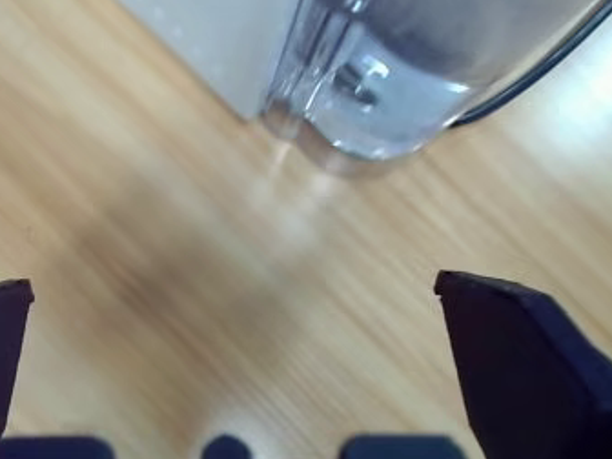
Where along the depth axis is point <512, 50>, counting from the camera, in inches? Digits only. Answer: 7.0
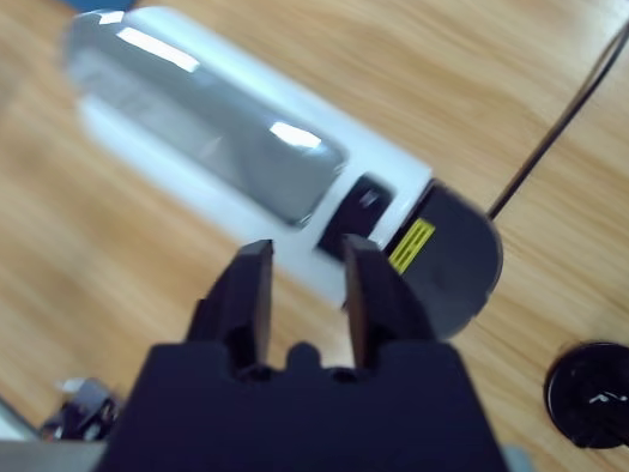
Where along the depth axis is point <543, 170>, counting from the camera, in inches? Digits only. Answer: 15.1
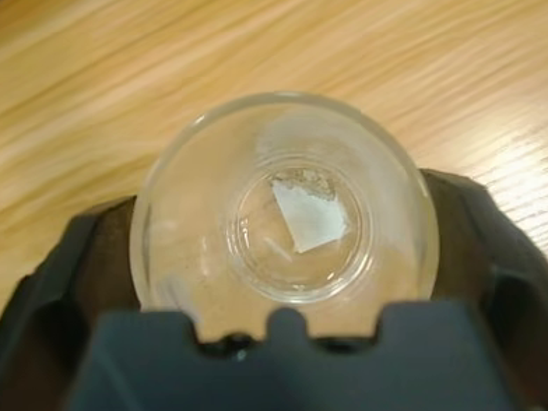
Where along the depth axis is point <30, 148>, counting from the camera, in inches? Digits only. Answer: 7.6
